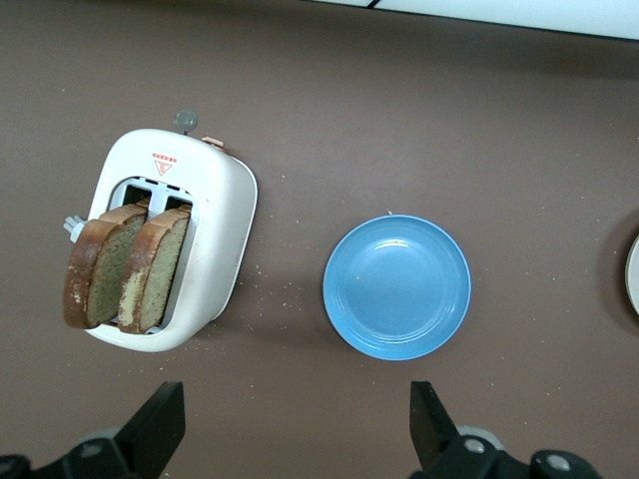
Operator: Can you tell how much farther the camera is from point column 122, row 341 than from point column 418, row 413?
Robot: Approximately 9.7 inches.
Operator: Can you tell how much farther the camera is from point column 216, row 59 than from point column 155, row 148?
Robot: Approximately 5.9 inches.
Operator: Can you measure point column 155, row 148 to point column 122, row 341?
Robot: Approximately 7.6 inches.
